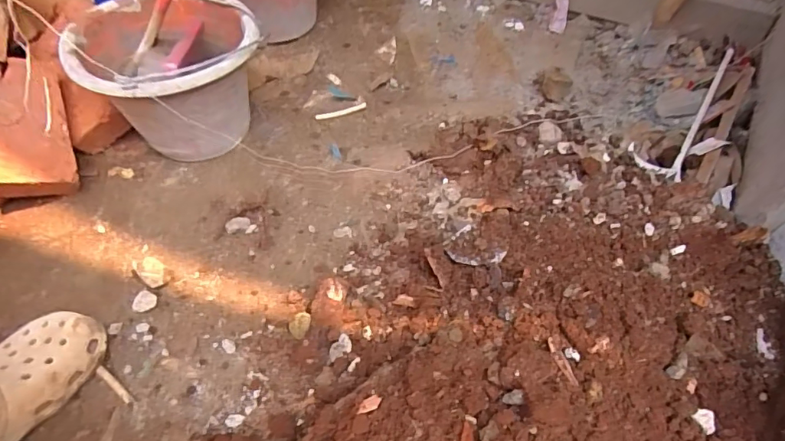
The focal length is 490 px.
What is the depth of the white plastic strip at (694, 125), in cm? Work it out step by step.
Opposite edges: (731, 46), (673, 182)
True size: about 24.7 cm
Size in pixels = sqrt((731 - 673)^2 + (182 - 46)^2) = 148 px
Depth = focal length * true size / size in pixels = 490 * 24.7 / 148 = 81.8 cm
